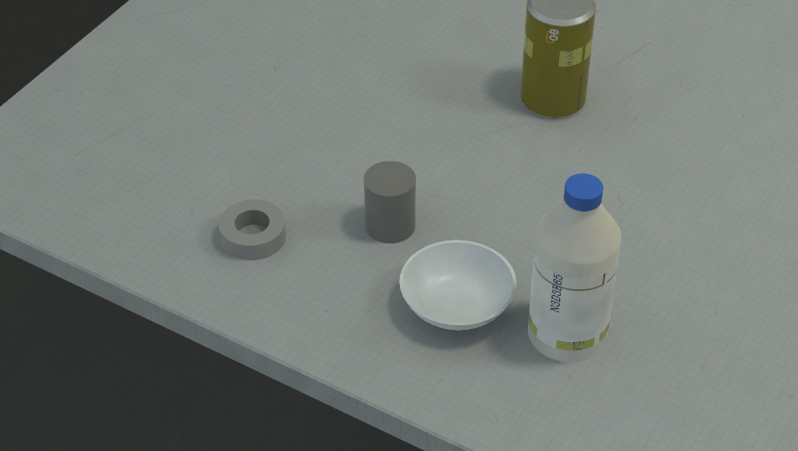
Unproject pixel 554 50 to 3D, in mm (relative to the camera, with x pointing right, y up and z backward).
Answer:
(149, 168, -1443)

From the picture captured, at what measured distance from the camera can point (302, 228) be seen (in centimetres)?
139.8

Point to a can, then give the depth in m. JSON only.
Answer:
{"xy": [556, 55], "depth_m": 1.448}

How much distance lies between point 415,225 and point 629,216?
0.20 meters

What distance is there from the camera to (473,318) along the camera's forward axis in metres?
1.31

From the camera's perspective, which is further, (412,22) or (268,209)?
(412,22)

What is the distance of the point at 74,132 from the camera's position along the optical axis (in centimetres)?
149.5

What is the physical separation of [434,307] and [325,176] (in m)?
0.20

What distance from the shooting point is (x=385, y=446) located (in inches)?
90.57

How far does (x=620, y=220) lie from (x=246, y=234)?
347 mm

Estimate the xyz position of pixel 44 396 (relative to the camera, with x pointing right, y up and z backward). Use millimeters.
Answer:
(-557, -268, -2373)

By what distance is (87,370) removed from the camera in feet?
7.91

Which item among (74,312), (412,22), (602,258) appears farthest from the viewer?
(74,312)

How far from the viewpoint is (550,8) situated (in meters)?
1.44

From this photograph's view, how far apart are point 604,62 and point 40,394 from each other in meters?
1.20

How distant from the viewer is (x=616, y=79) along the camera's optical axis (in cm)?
155.1

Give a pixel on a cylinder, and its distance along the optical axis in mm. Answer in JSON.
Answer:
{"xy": [390, 202], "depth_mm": 1347}

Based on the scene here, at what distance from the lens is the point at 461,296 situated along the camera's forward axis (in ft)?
4.37

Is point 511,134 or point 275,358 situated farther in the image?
point 511,134
